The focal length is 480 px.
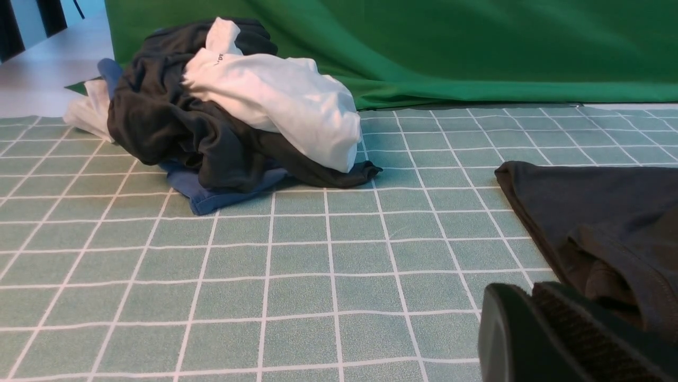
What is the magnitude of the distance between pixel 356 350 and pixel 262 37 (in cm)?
37.7

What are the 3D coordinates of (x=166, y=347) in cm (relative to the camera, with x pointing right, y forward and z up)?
(-10.7, 29.5, -9.2)

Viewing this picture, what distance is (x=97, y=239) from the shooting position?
383mm

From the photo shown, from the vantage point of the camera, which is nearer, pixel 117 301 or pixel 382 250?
pixel 117 301

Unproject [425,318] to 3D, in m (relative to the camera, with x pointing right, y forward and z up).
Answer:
(0.056, 0.318, -0.080)

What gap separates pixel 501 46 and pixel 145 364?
557 millimetres

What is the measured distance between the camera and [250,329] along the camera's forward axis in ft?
1.01

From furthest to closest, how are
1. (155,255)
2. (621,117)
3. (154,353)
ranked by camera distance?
(621,117) > (155,255) > (154,353)

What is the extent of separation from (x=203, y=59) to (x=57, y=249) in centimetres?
19.9

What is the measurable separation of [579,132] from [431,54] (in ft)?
0.68

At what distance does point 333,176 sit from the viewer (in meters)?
0.45

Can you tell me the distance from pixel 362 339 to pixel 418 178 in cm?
21.1

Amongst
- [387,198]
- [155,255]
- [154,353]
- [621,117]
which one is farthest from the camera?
[621,117]

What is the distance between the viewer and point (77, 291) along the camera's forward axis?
33.5 centimetres

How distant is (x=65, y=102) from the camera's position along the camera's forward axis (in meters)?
0.62

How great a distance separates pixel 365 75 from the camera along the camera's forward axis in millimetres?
627

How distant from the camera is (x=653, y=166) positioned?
19.01 inches

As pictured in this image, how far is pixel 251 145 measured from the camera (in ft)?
1.42

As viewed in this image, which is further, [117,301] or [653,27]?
[653,27]

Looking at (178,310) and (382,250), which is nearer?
(178,310)

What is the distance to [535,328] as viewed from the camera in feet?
0.31

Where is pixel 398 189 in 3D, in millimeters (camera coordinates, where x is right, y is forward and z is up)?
(55, 454, 7)

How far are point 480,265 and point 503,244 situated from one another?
3.6cm
